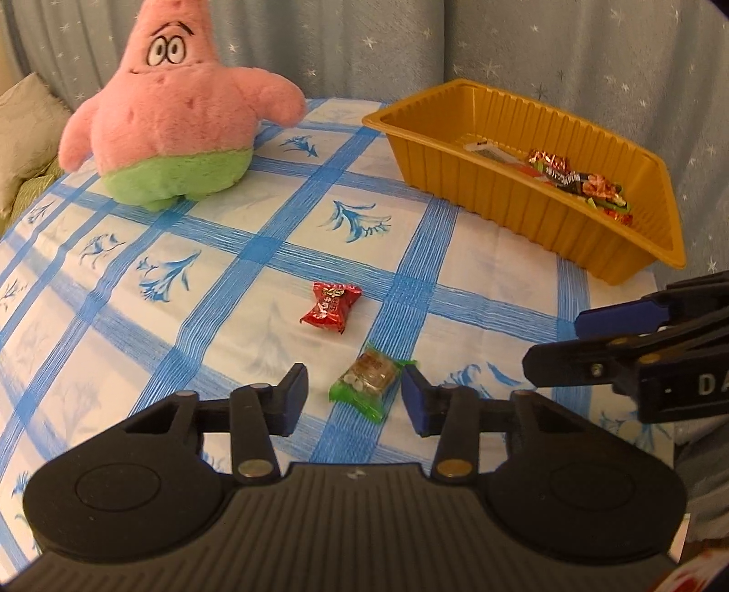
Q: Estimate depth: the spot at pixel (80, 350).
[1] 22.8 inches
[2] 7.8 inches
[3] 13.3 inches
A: [2] 7.8 inches
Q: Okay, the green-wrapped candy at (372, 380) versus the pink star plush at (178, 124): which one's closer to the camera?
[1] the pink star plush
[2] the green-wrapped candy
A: [2] the green-wrapped candy
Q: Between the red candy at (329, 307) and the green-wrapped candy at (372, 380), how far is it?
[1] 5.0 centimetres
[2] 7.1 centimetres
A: [1] 5.0 centimetres
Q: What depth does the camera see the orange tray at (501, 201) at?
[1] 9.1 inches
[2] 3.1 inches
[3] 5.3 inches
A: [1] 9.1 inches
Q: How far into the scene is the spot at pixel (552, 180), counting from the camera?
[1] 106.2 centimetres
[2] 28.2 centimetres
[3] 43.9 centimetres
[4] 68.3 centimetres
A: [2] 28.2 centimetres
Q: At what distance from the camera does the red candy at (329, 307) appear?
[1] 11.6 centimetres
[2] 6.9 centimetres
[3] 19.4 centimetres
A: [3] 19.4 centimetres
